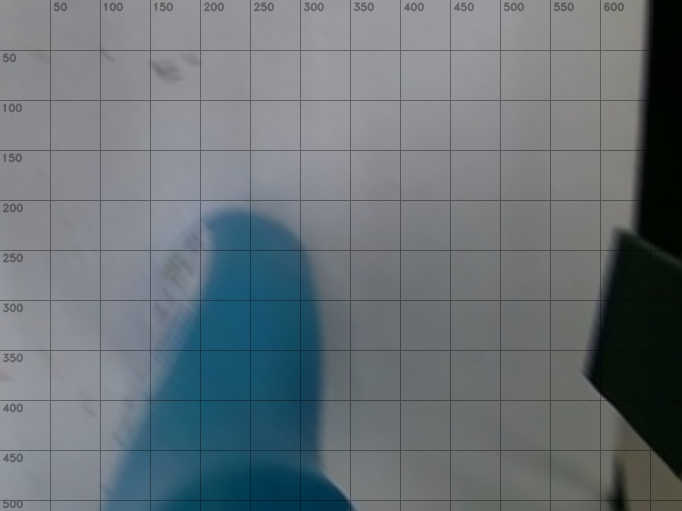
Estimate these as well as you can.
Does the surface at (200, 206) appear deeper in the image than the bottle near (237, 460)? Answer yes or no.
Yes
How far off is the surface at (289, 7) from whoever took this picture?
8.7 in
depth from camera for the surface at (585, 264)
10.8 in
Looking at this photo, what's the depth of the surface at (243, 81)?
9.0 in
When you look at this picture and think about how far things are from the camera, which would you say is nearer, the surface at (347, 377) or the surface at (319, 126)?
The surface at (319, 126)
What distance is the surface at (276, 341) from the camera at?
6.4 in
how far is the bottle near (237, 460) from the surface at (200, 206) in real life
5.6 in
